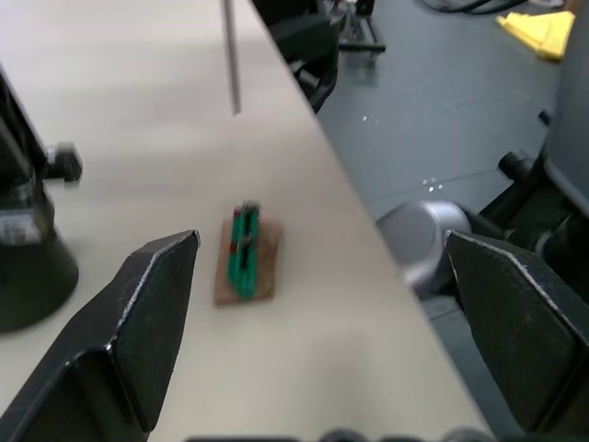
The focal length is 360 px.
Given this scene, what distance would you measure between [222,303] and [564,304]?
0.416 ft

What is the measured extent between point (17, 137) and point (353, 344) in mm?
139

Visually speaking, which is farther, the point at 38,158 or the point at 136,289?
the point at 38,158

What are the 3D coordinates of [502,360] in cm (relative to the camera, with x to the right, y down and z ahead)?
(4.5, 3.1, 7.6)

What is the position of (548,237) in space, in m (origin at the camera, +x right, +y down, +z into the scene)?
(0.208, 0.016, 0.289)

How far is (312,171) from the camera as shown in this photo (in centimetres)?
22.5

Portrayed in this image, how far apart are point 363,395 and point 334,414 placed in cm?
1.3

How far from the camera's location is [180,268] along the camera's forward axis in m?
0.084

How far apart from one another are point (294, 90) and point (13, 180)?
0.729 ft

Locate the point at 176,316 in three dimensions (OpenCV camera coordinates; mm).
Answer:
(-25, 22, 80)

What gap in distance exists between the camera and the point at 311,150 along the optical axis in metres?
0.241

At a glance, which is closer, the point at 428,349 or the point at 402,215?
the point at 428,349

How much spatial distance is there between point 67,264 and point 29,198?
0.165 ft

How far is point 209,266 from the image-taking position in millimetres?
173

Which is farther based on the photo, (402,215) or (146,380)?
(402,215)

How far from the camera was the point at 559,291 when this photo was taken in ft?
0.212

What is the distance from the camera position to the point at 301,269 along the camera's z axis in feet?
0.568

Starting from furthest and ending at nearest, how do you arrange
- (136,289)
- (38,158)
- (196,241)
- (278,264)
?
(278,264) → (38,158) → (196,241) → (136,289)

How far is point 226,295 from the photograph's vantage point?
0.520ft

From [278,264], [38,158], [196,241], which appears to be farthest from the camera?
[278,264]

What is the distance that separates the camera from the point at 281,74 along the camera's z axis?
1.027ft

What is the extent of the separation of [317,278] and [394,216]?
228mm

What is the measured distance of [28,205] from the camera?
11.5 centimetres
